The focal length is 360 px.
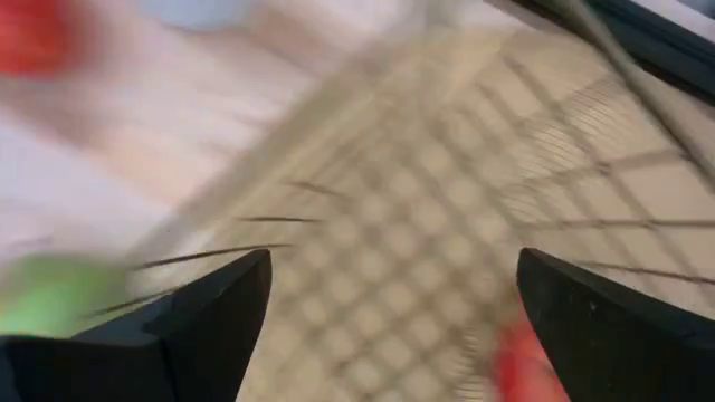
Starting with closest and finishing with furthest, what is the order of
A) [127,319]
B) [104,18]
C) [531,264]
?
[127,319] < [531,264] < [104,18]

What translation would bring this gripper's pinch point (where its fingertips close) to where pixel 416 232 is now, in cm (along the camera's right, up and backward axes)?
(2.8, -0.2, -13.7)

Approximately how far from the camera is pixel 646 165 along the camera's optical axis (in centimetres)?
22.9

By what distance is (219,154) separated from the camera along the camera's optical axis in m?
0.259

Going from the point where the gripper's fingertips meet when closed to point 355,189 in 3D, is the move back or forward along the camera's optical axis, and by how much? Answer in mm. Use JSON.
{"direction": "forward", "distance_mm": 140}

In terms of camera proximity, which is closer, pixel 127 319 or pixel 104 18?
pixel 127 319

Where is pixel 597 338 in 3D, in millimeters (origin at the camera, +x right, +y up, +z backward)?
(49, -28, -75)

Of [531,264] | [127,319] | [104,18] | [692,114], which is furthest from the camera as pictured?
[104,18]

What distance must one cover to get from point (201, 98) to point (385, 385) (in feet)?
0.793

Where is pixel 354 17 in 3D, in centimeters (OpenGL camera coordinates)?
(-0.3, 12.7, -24.7)

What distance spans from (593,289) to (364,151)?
186mm

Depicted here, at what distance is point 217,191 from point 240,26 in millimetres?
118

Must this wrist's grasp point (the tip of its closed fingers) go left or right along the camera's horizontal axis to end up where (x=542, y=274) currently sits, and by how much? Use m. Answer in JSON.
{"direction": "right", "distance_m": 0.036}

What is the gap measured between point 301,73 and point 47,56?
0.521 feet

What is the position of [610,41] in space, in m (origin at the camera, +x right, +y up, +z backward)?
(0.161, 0.103, -0.229)

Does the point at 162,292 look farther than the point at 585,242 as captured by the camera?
Yes

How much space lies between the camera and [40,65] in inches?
9.20

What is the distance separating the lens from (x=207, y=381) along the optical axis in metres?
0.070

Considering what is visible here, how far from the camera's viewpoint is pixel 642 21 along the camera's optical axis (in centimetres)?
22.0

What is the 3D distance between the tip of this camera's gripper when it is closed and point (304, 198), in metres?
0.154

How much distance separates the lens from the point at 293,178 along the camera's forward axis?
25.4 centimetres

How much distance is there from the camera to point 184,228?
0.864 ft

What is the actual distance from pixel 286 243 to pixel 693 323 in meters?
0.222

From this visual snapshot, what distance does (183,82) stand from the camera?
0.855ft

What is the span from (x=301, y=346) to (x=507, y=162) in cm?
19.0

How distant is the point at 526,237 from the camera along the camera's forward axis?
0.238 m

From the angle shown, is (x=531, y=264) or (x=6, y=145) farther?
(x=6, y=145)
